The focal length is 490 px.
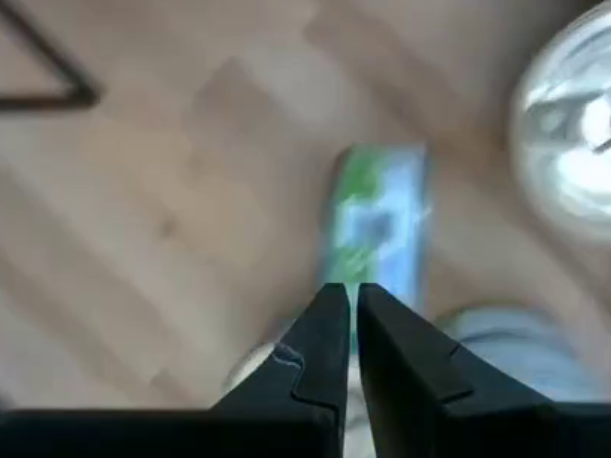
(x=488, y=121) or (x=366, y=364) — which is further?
(x=488, y=121)

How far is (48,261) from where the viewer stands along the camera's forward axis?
0.921 feet

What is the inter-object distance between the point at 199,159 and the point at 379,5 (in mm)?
110

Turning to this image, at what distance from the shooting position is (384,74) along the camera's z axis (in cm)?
21.4

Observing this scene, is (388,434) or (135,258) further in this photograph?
(135,258)

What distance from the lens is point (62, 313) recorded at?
0.29m

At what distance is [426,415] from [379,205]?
9.9cm

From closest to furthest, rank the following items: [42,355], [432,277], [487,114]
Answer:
[487,114] < [432,277] < [42,355]

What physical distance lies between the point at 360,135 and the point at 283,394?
0.580 feet

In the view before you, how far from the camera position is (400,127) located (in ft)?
0.72

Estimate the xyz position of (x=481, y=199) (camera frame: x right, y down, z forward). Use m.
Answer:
(0.080, -0.013, 0.220)

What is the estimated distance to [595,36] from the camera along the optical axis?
160 mm

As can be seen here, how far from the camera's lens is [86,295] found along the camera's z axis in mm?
282

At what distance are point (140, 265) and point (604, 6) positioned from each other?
0.780 ft

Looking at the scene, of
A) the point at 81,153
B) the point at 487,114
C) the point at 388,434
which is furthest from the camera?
the point at 81,153

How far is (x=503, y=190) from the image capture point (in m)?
0.22

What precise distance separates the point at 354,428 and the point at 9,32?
0.26 m

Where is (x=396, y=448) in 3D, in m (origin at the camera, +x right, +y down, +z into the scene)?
(0.014, 0.034, 0.076)

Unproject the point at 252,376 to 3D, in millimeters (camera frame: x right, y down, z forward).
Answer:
(-7, 20, 66)

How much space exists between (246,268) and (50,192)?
11.7cm

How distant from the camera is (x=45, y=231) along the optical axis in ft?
0.90

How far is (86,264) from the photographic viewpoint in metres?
0.28

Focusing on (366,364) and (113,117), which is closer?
(366,364)
